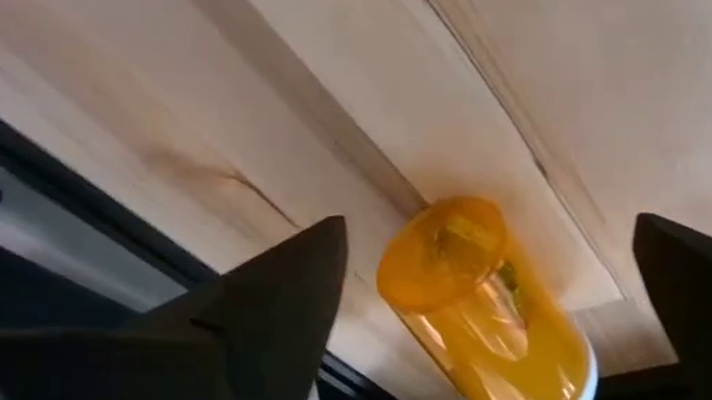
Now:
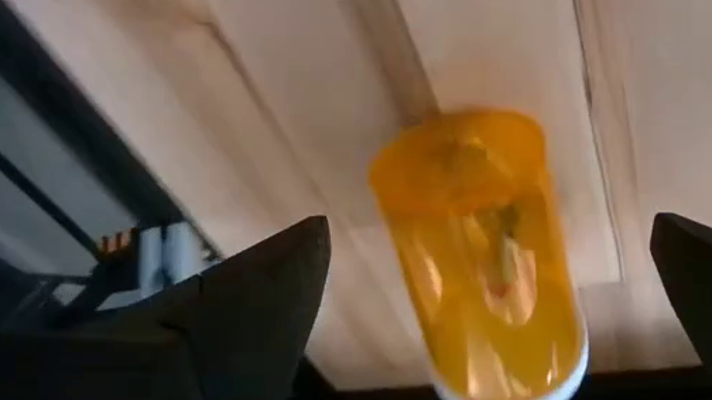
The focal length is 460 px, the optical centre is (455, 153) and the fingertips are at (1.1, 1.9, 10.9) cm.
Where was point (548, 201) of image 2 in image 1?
[520, 263]
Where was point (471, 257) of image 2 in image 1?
[464, 319]
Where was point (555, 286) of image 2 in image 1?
[546, 321]
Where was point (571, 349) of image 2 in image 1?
[577, 366]
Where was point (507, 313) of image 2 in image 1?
[509, 351]
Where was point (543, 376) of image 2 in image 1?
[559, 393]
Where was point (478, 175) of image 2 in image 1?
[464, 256]
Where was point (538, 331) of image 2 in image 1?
[540, 358]
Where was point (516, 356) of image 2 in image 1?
[528, 382]
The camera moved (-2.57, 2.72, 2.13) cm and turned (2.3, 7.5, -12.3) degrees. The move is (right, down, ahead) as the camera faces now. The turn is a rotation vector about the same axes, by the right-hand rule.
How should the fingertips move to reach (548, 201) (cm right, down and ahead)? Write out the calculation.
Same point in image 1: (520, 263)
Lens distortion: small
With the camera's turn undone = (520, 263) rotated by (-2.3, -7.5, 12.3) degrees = (433, 287)
Shift in x = 433 - 548 = -115 px
Pixels from centre = 433 - 455 = -22 px
Depth = (focal length · move right - pixels from centre · move ahead) / shift = (460 · (-2.57) - (-22) · 2.13) / (-115) = (-1182.2 - (-46.86)) / (-115) = -1135.34 / (-115) = 9.9 cm
Right of the camera = (x - centre x) · depth / focal length = (548 - 455) · 9.9 / 460 = 2.0 cm
Down from the camera = (y - centre y) · depth / focal length = (201 - 153) · 9.9 / 460 = 1.0 cm
From the fingertips = (right, down, depth) - fingertips = (2.0, 1.0, 9.9) - (1.1, 1.9, 10.9) = (0.9, -0.9, -1.0) cm
Would the fingertips close on that exact spot? maybe
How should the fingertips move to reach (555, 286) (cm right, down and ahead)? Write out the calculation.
Same point in image 1: (546, 321)
Lens distortion: small
With the camera's turn undone = (546, 321) rotated by (-2.3, -7.5, 12.3) degrees = (446, 349)
Shift in x = 446 - 555 = -109 px
Pixels from centre = 446 - 455 = -9 px
Depth = (focal length · move right - pixels from centre · move ahead) / shift = (460 · (-2.57) - (-9) · 2.13) / (-109) = (-1182.2 - (-19.17)) / (-109) = -1163.03 / (-109) = 10.7 cm
Right of the camera = (x - centre x) · depth / focal length = (555 - 455) · 10.7 / 460 = 2.3 cm
Down from the camera = (y - centre y) · depth / focal length = (286 - 153) · 10.7 / 460 = 3.1 cm
From the fingertips = (right, down, depth) - fingertips = (2.3, 3.1, 10.7) - (1.1, 1.9, 10.9) = (1.2, 1.2, -0.2) cm
Would the fingertips close on that exact spot? maybe
